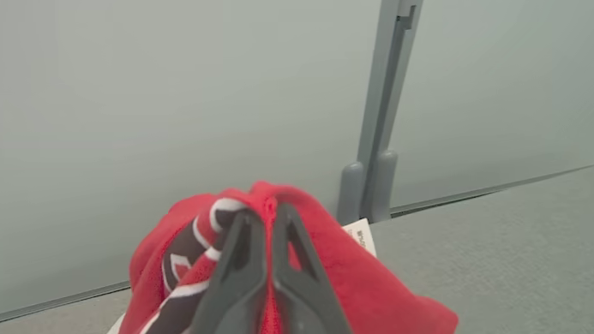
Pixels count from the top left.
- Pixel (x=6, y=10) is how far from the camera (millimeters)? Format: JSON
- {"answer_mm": 413}
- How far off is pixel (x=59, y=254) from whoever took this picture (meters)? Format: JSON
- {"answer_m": 0.619}
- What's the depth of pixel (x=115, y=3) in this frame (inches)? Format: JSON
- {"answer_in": 17.6}
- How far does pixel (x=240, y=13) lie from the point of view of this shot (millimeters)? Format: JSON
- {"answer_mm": 506}
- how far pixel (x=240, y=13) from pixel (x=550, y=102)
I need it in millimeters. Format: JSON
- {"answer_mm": 642}
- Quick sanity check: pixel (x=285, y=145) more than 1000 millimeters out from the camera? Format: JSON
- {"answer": false}
